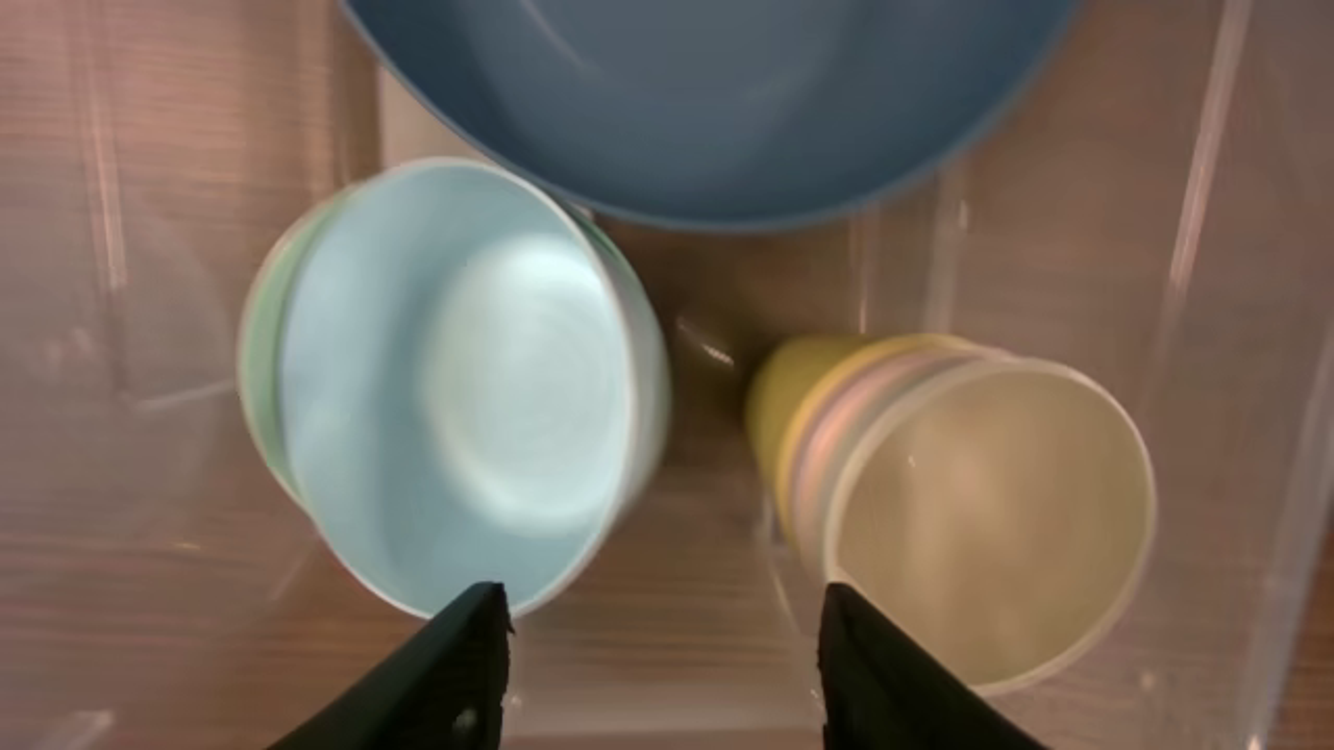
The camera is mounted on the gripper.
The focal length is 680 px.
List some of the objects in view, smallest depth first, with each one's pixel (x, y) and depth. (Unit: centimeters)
beige cup: [999, 509]; 14.9 cm
yellow cup: [791, 386]; 19.8 cm
light blue cup: [474, 378]; 20.4 cm
blue bowl: [713, 115]; 22.3 cm
clear plastic bin: [1151, 219]; 27.3 cm

